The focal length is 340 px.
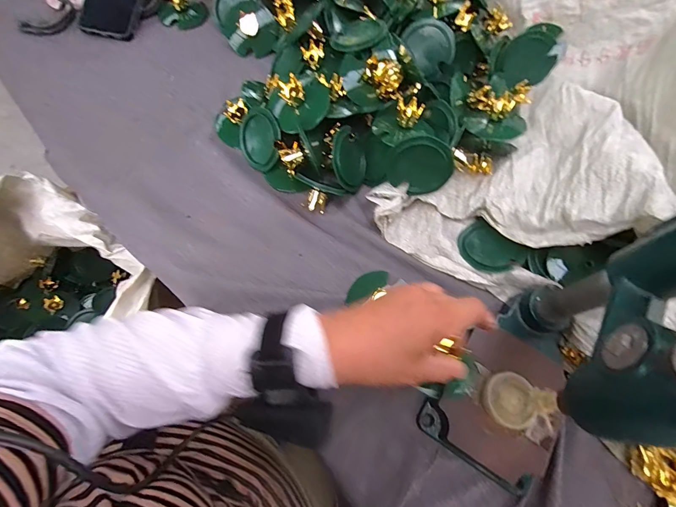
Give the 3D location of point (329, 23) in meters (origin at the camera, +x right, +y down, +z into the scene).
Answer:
(-0.012, -0.320, 0.469)

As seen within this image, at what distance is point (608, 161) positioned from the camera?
36.2 cm

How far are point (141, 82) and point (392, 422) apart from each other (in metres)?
0.583

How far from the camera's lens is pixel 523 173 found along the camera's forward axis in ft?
1.387

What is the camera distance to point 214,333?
9.38 inches

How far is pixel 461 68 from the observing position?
0.487 meters

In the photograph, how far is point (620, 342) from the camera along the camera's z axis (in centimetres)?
19.8

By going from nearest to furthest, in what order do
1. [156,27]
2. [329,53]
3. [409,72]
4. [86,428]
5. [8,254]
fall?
[86,428]
[409,72]
[329,53]
[156,27]
[8,254]

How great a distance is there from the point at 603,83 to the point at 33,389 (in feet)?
2.387

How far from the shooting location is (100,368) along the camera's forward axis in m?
0.225

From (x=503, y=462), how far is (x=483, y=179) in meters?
0.322

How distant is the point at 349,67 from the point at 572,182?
305mm

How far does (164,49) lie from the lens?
21.03 inches

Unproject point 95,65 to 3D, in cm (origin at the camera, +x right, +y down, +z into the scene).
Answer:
(-37.1, -28.7, 51.5)

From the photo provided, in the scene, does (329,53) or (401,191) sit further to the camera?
(329,53)

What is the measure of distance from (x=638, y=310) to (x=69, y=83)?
72.5 centimetres

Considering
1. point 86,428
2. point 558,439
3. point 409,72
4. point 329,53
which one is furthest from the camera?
point 329,53

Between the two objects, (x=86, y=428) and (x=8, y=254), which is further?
(x=8, y=254)

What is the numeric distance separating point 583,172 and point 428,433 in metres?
0.332

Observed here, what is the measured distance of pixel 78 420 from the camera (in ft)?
0.719

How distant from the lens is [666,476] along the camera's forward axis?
33.2 cm

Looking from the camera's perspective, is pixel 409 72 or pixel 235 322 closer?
pixel 235 322

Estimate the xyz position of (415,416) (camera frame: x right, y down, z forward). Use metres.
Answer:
(0.080, 0.167, 0.347)
